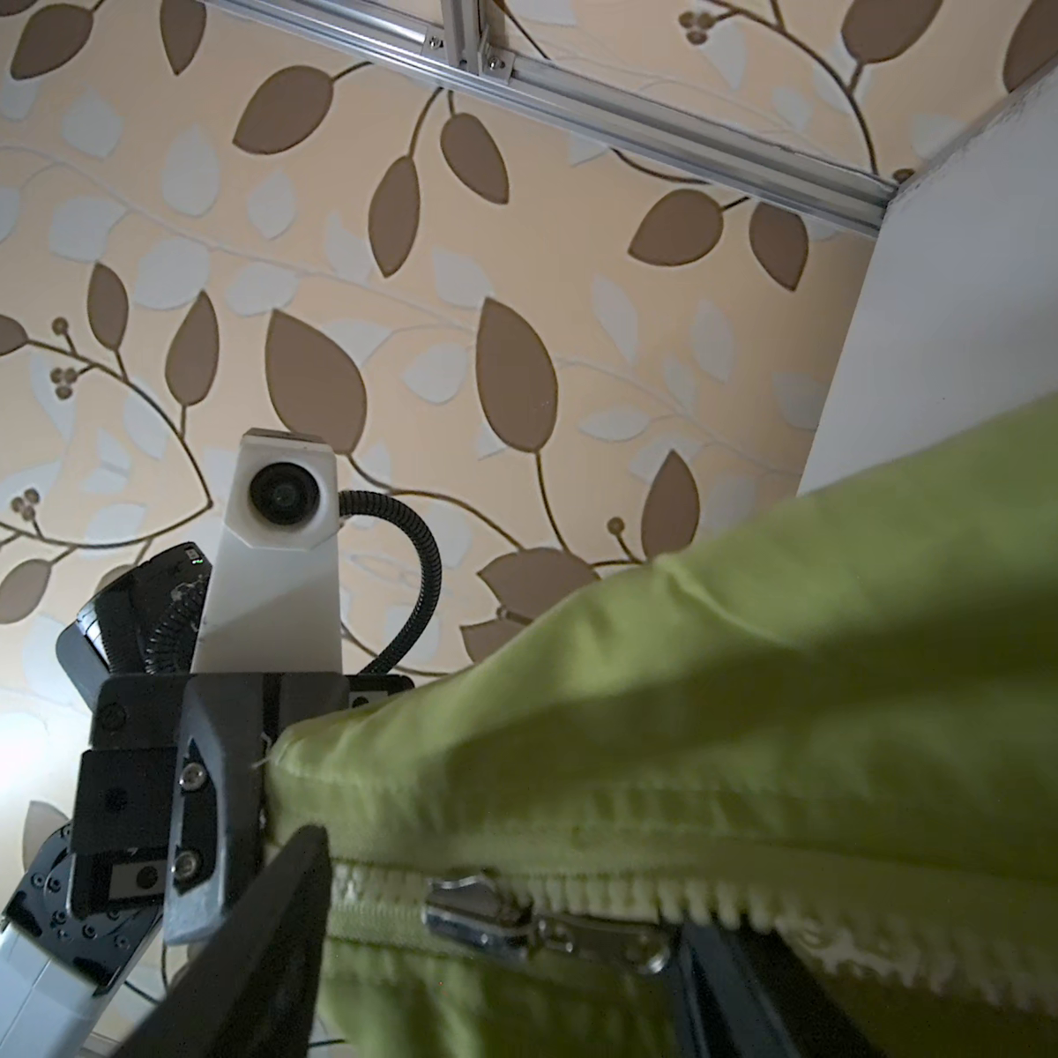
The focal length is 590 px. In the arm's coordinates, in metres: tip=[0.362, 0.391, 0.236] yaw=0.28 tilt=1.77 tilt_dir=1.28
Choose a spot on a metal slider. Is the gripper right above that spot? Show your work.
Metal slider: pixel (479, 914)
Where the gripper would land: (487, 853)
Offset right in the image ≈ -0.006 m
Offset up in the image ≈ -0.006 m
Image right, in the arm's axes = (cos(yaw), sin(yaw)) = (cos(0.28), sin(0.28)) = (0.961, 0.276)
Image up, in the arm's axes = (-sin(yaw), cos(yaw)) = (-0.276, 0.961)
Move = offset right × image right + offset up × image up = -0.006 × (0.961, 0.276) + (-0.006) × (-0.276, 0.961) = (-0.004, -0.007) m
Goal = tip + move = (0.362, 0.391) + (-0.004, -0.007) = (0.358, 0.384) m
Distance to move = √((-0.004)² + (-0.007)²) = 0.008 m
Lined up (within 0.02 m)? 0.008 < 0.02, so yes
